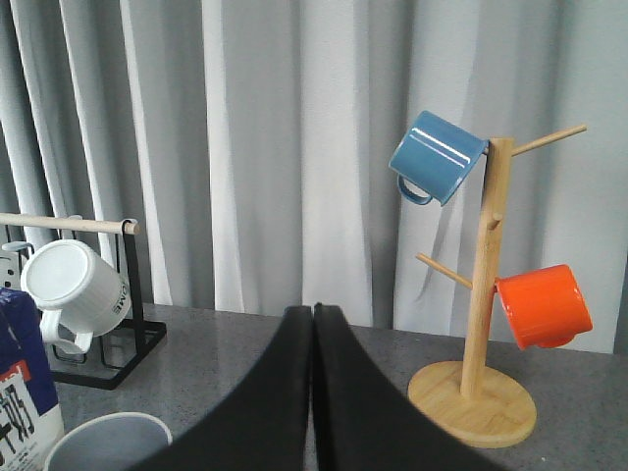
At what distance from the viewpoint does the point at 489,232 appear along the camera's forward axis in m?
0.463

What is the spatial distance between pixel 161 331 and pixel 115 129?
0.966 feet

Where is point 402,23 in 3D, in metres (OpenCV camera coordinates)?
(0.112, -0.243, 0.589)

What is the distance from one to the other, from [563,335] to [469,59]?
309mm

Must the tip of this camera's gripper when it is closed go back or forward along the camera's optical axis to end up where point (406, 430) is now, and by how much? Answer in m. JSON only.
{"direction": "back", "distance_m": 0.052}

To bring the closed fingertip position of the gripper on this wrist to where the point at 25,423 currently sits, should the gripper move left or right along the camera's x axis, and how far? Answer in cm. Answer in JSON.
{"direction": "left", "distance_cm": 20.0}

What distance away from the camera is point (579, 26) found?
531 millimetres

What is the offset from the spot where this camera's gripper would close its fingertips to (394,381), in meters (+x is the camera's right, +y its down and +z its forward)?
(0.096, 0.153, 0.455)

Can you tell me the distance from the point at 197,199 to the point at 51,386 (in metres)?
0.404

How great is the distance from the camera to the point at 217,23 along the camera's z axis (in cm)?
59.0

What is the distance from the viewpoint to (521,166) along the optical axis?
1.987ft

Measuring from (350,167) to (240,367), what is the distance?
28.8 cm

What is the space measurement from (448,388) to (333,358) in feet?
1.634

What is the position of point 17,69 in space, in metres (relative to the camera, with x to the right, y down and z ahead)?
(-0.412, -0.217, 0.685)

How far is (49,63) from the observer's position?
0.677 meters

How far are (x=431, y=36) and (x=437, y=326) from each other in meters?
0.375

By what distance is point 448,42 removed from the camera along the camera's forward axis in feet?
1.800

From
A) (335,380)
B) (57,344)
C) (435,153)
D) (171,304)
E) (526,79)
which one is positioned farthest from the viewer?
(171,304)

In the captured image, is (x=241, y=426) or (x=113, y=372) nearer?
(x=241, y=426)

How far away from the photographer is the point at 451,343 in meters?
0.650

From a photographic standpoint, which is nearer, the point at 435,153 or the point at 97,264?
the point at 435,153

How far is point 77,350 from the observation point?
53.4 cm

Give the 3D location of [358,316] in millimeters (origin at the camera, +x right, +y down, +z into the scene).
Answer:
(69, 133, 697)

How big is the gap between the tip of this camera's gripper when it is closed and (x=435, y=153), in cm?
35.6

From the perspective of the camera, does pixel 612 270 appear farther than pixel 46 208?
No

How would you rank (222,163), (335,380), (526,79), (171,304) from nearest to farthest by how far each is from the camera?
1. (335,380)
2. (526,79)
3. (222,163)
4. (171,304)

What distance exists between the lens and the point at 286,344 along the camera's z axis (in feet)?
0.319
